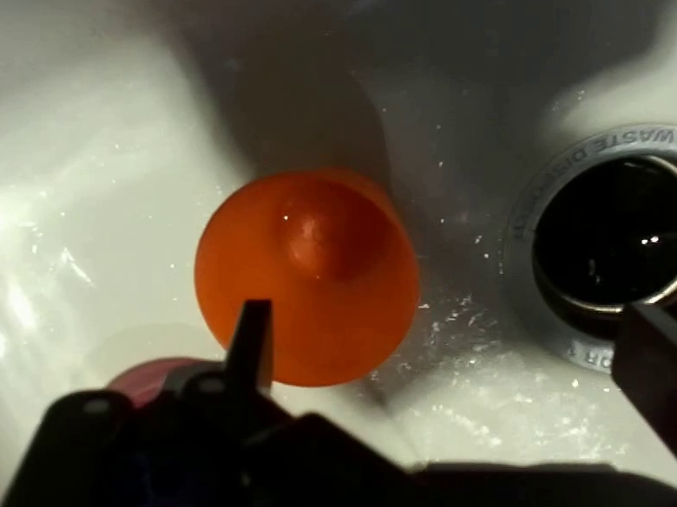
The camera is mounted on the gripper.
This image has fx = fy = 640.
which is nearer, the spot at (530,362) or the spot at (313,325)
The spot at (313,325)
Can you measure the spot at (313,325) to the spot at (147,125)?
13.7 cm
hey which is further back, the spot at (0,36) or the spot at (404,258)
The spot at (0,36)
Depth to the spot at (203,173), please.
29.7 cm
